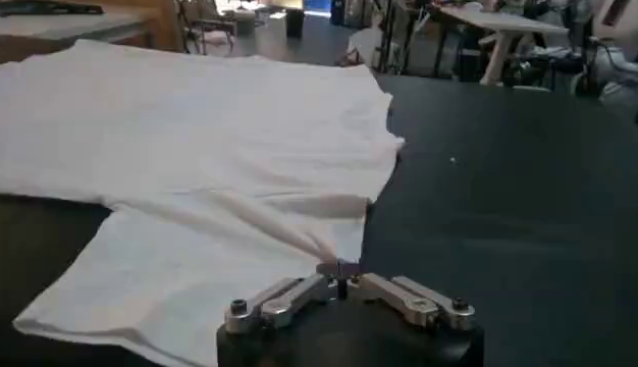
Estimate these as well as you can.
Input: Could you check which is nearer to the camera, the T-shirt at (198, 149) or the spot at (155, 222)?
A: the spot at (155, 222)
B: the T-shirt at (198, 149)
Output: A: the spot at (155, 222)
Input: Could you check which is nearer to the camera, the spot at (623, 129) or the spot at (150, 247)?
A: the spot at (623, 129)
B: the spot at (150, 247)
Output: B: the spot at (150, 247)
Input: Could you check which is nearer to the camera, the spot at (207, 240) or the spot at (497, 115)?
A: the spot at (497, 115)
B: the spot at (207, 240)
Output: B: the spot at (207, 240)
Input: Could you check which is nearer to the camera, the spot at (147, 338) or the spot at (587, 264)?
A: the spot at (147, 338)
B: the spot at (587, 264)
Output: A: the spot at (147, 338)
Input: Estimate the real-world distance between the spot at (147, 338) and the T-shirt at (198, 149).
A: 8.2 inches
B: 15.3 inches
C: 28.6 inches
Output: A: 8.2 inches
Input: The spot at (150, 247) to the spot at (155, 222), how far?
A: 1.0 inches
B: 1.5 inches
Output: A: 1.0 inches
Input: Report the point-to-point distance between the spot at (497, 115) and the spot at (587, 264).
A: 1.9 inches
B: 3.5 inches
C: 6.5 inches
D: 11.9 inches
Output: D: 11.9 inches
